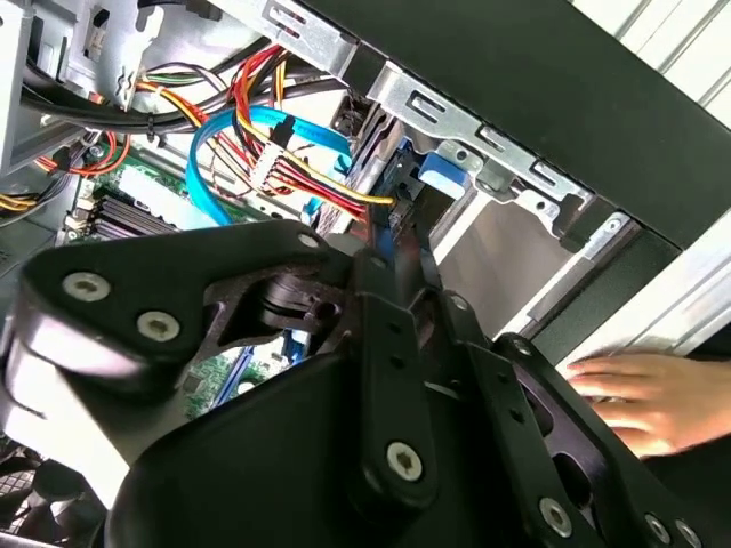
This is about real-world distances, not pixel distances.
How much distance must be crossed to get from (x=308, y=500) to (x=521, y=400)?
49 mm

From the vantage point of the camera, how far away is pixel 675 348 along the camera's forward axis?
41.1 cm

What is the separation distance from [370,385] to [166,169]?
0.29 meters

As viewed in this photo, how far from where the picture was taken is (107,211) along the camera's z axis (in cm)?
31.7

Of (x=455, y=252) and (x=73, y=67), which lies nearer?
(x=73, y=67)

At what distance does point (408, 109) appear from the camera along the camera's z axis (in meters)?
0.14

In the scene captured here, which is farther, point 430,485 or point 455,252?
point 455,252

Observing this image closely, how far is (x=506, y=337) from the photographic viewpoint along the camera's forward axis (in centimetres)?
12.4

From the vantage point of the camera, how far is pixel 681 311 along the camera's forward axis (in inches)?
15.36

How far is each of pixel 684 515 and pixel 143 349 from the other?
0.331ft

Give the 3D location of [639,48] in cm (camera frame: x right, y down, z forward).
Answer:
(17.4, -14.2, 28.3)

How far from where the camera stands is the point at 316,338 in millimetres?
114

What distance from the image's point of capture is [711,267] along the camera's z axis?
36.6cm

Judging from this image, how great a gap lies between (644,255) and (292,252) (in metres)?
0.13

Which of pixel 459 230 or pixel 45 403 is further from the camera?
pixel 459 230

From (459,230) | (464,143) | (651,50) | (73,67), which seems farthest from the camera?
(651,50)

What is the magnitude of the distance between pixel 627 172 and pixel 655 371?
1.059 feet

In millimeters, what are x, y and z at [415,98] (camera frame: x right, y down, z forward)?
(15, -52, 135)

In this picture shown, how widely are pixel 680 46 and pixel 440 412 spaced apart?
1.042ft

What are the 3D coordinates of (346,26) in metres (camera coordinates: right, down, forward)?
(-0.005, -0.067, 0.123)

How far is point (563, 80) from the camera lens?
129 millimetres

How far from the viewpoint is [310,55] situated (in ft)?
0.42

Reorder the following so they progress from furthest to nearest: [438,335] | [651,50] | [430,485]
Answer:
[651,50], [438,335], [430,485]
